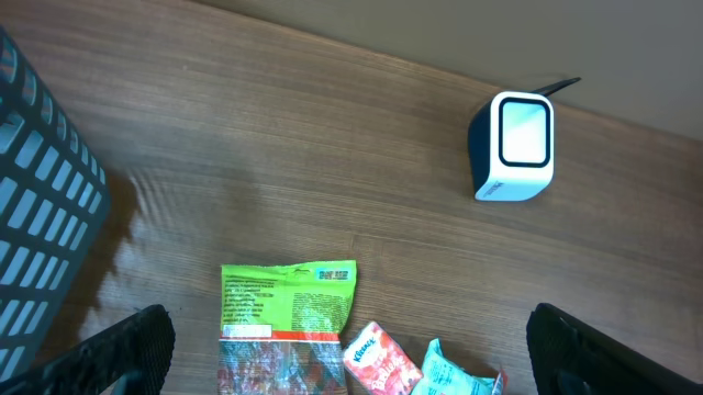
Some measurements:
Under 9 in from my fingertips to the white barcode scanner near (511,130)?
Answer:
Nope.
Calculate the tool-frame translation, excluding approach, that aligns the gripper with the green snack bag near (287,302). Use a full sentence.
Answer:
To line the gripper up with the green snack bag near (287,302) in its own frame, it should move 66 mm to the left and 183 mm down.
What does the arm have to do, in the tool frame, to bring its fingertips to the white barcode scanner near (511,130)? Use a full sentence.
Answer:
In the end effector's own frame, reaching the white barcode scanner near (511,130) takes a move of 192 mm to the right, 43 mm down and 352 mm forward.
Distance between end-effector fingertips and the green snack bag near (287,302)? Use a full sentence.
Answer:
Right now, the green snack bag near (287,302) is 285 mm from the gripper tips.
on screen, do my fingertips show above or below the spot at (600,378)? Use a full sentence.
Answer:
The fingertips appear above the spot at (600,378) in the photo.
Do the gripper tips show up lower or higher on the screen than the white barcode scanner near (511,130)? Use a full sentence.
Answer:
The gripper tips are lower in the photo.
